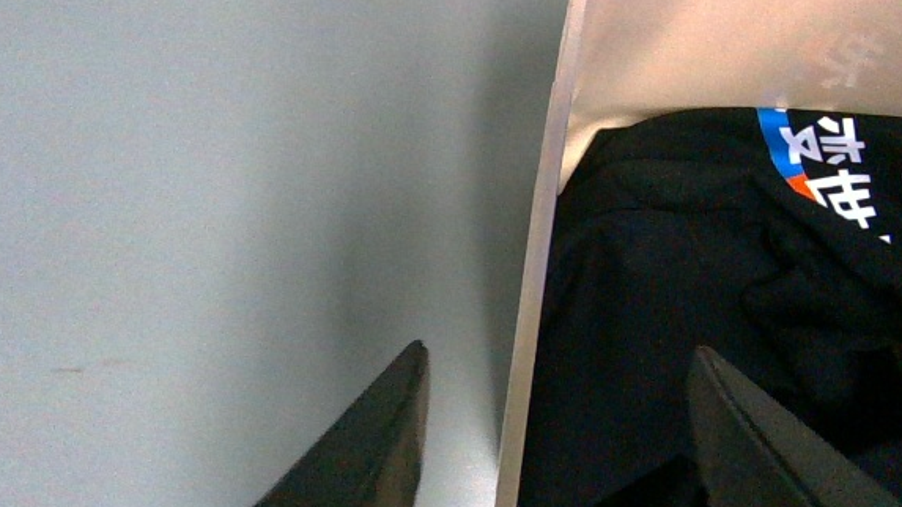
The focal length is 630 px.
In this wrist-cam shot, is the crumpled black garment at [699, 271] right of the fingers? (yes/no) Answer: yes
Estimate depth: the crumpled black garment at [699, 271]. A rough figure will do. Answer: 0.27 m
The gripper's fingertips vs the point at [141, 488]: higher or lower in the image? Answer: higher
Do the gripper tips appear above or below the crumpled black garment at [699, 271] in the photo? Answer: below
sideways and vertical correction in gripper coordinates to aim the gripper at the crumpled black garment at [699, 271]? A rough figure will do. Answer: right: 0.08 m and down: 0.08 m
